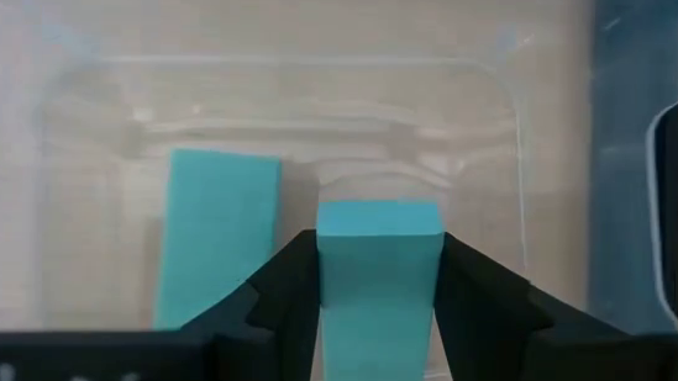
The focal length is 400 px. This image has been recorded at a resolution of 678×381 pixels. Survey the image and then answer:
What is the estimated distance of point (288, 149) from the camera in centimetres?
13.7

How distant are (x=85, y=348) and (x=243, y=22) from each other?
0.416 ft

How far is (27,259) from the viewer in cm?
12.5

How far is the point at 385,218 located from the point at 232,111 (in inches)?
2.78

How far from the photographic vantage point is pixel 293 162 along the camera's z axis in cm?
13.8

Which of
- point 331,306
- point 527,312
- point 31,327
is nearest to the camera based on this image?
point 527,312

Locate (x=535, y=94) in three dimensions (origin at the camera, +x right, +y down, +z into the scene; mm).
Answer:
(74, -36, 148)

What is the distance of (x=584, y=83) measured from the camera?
151 mm

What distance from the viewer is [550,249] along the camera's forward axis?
0.481 feet

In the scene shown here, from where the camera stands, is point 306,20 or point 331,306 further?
point 306,20

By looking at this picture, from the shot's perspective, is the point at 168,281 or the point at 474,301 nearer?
the point at 474,301

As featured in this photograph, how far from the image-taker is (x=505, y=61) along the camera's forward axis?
147 millimetres

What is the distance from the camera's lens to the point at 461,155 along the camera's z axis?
142mm

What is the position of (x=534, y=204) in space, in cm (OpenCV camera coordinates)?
(7.1, 0.5, 14.5)

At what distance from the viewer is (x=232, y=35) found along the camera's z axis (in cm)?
13.6

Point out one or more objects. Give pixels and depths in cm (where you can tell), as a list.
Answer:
- light cyan block (378, 273): 9.6 cm
- clear shallow container (289, 101)

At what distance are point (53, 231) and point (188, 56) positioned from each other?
0.07 meters

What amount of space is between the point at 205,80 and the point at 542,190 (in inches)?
4.99
